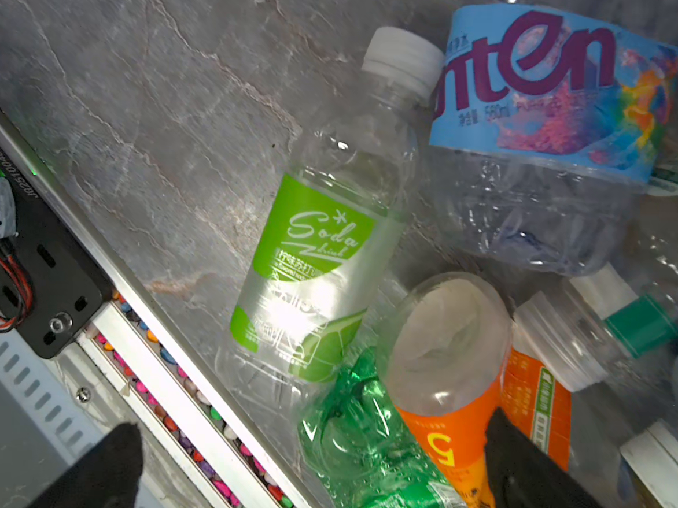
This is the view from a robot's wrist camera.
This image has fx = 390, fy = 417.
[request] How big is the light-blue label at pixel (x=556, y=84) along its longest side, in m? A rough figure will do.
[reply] around 0.08 metres
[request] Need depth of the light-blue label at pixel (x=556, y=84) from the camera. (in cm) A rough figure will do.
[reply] around 14 centimetres
